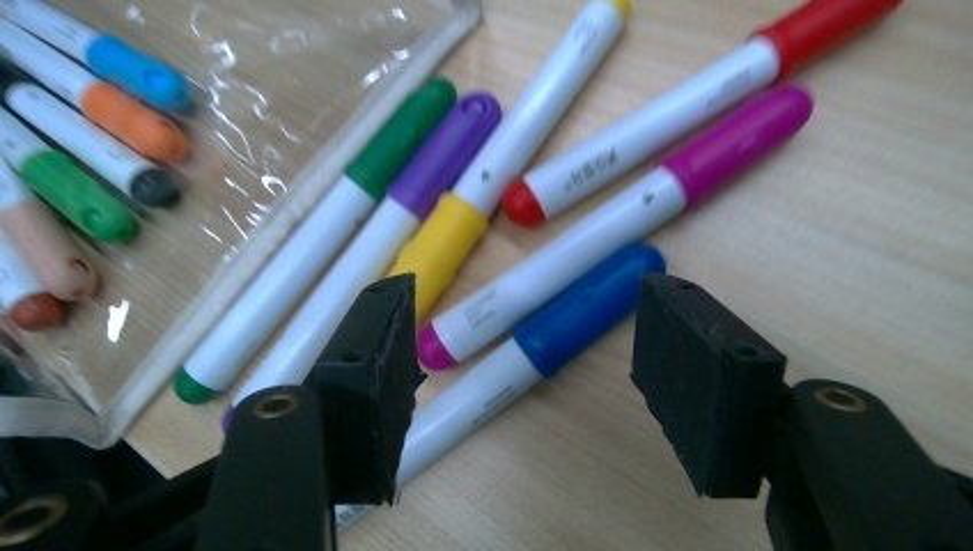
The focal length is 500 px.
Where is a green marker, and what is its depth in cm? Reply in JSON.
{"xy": [315, 235], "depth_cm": 16.3}
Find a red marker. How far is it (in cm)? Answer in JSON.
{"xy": [698, 109], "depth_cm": 14.8}
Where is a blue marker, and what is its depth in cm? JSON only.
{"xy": [533, 350], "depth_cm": 13.7}
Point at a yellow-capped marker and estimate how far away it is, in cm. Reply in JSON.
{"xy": [506, 157], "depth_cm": 15.5}
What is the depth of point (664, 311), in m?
0.087
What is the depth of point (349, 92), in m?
0.189
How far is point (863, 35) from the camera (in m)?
0.157
